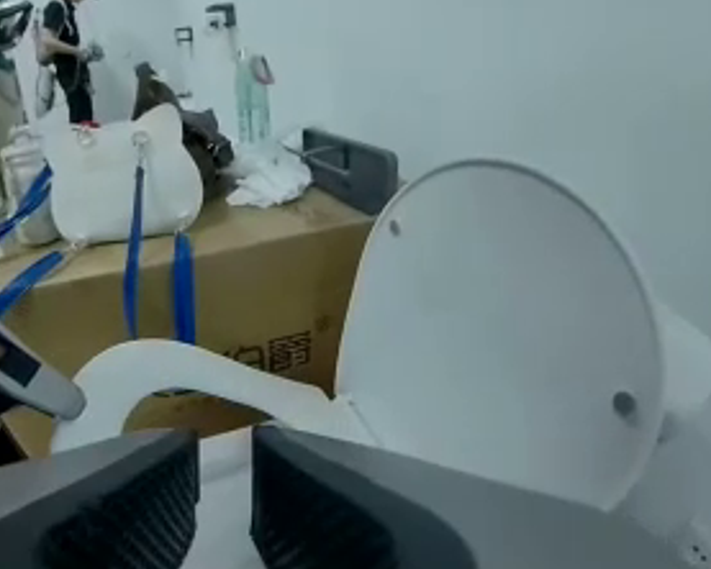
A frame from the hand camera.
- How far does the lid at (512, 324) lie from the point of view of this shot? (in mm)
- approx. 343 mm
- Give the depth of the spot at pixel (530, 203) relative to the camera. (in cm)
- approx. 31.0 cm
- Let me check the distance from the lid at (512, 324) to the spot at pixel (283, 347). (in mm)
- approx. 427 mm
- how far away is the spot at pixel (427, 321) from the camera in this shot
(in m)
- approx. 0.439 m
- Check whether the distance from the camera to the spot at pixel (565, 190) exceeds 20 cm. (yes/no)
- yes
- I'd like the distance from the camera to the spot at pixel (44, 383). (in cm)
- approx. 20.2 cm
